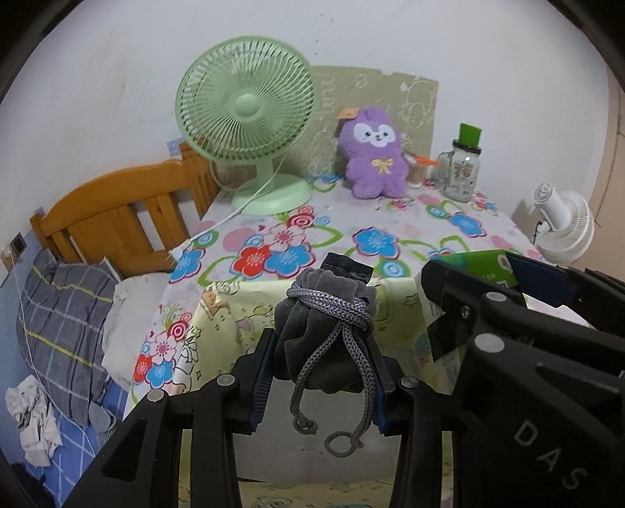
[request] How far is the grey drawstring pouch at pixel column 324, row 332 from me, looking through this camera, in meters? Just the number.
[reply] 0.095
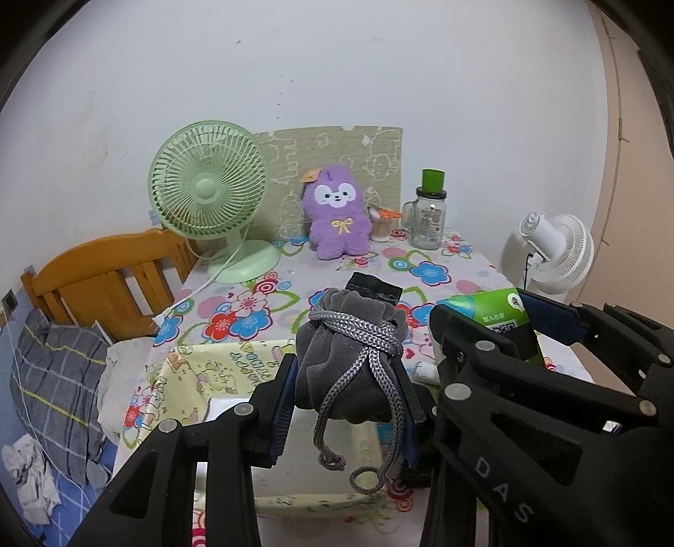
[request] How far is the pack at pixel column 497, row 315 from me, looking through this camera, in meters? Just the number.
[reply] 0.115
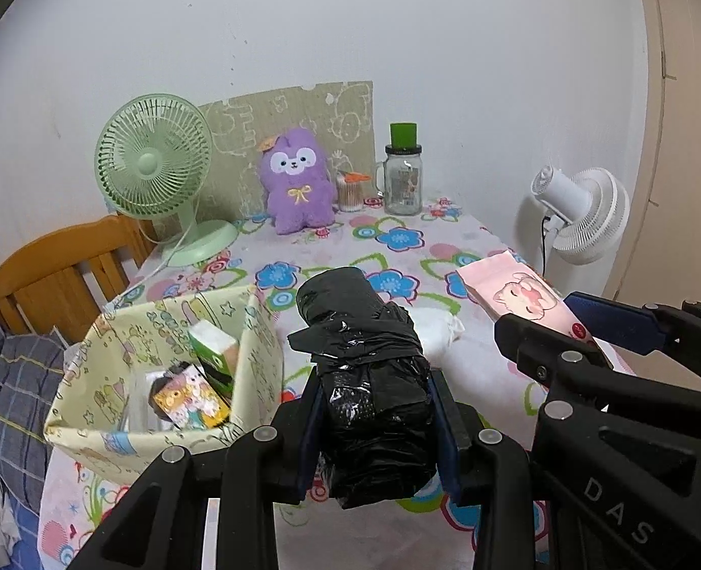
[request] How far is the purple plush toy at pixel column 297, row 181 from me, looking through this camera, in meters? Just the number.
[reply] 0.569
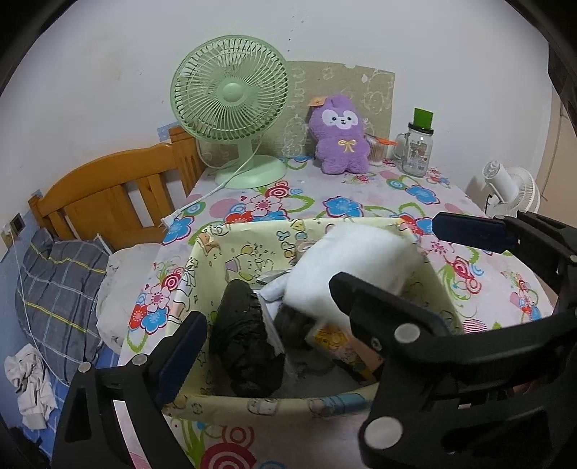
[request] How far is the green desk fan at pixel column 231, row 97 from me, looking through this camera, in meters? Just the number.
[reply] 0.290
